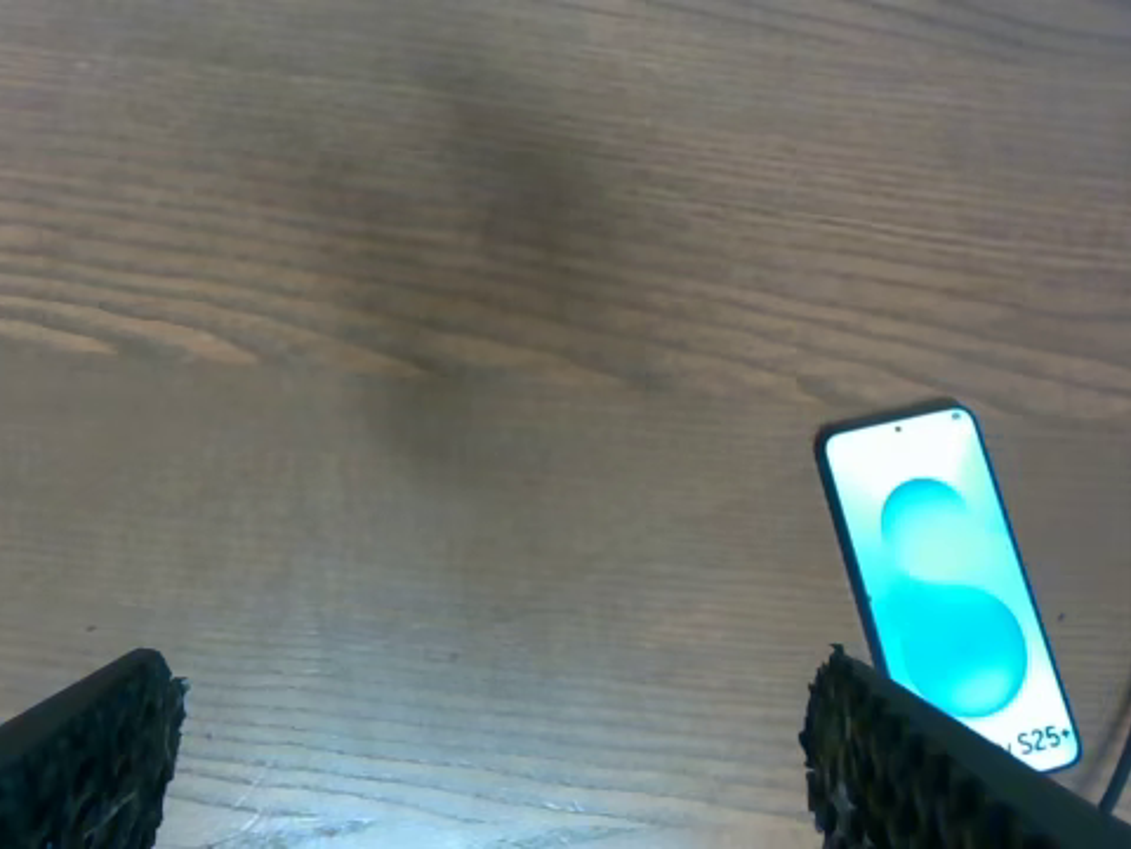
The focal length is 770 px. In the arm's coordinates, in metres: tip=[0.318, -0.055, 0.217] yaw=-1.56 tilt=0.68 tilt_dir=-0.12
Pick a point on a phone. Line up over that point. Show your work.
Phone: pixel (953, 623)
Going straight down, the gripper lands at: (440, 628)
Error right in the image ≈ 0.216 m
Error up in the image ≈ 0.002 m
Image right, in the arm's axes = (cos(yaw), sin(yaw)) = (cos(-1.56), sin(-1.56)) = (0.011, -1.000)
Image up, in the arm's axes = (-sin(yaw), cos(yaw)) = (1.000, 0.011)
Move = error right × image right + error up × image up = 0.216 × (0.011, -1.000) + 0.002 × (1.000, 0.011) = (0.004, -0.216) m
New position = tip + move = (0.318, -0.055) + (0.004, -0.216) = (0.322, -0.271) m
Distance to move = √(0.004² + (-0.216)²) = 0.216 m
Lined up before moving (within 0.02 m)? 0.216 ≥ 0.02, so no
